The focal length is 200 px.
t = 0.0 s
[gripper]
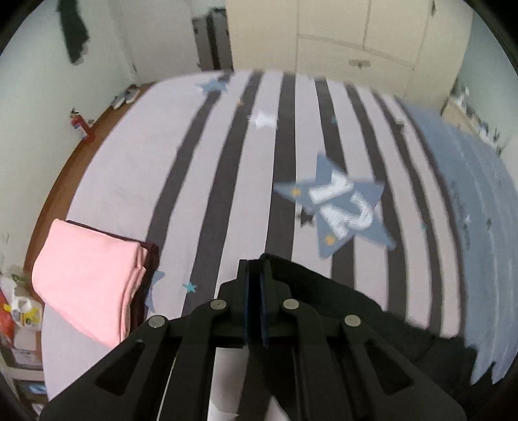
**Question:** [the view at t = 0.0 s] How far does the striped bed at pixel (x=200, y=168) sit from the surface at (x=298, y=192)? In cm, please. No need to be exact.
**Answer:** 16

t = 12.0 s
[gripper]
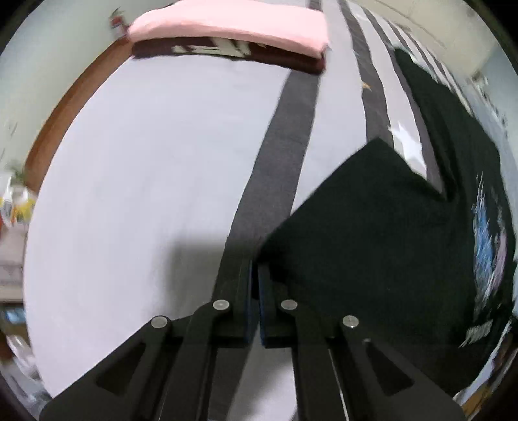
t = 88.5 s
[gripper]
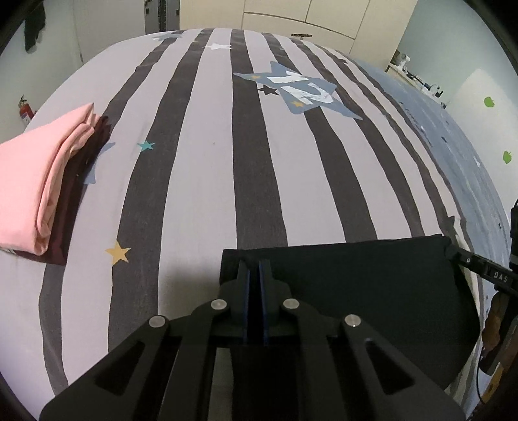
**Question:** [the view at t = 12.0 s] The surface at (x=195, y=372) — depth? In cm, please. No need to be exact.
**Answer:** 4

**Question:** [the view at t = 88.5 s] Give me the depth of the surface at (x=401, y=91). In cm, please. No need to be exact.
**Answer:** 48

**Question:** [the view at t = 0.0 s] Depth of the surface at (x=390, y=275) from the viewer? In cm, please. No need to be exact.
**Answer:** 22

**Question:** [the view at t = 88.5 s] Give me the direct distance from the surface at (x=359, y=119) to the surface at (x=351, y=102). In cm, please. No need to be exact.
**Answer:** 6

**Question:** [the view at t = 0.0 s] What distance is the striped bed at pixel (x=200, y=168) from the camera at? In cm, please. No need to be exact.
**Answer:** 30

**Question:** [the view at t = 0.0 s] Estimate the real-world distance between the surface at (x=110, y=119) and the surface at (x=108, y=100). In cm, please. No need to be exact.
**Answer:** 31

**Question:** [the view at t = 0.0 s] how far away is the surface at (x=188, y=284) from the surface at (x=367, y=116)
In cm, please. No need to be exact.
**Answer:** 52

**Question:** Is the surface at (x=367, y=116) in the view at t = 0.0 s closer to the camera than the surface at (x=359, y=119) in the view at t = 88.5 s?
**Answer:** No.

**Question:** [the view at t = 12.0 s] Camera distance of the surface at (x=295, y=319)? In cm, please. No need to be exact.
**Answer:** 6

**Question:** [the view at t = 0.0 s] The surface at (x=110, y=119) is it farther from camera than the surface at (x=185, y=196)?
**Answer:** Yes.

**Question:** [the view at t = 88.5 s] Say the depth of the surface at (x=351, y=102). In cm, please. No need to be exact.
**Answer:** 32

